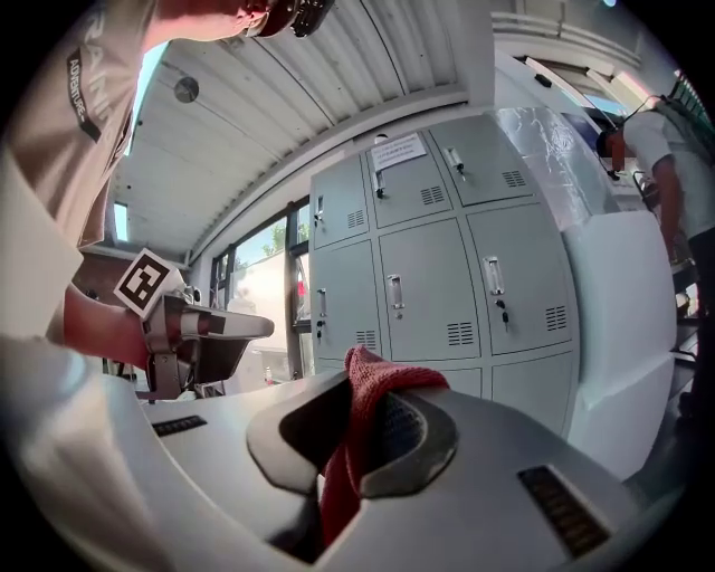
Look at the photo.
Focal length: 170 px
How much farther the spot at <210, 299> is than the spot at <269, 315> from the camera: 0.96m.
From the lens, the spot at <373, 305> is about 0.56m away.
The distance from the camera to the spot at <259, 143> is 1.31m.
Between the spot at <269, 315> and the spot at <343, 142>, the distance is 2.09m.
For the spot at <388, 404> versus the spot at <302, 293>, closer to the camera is the spot at <388, 404>.
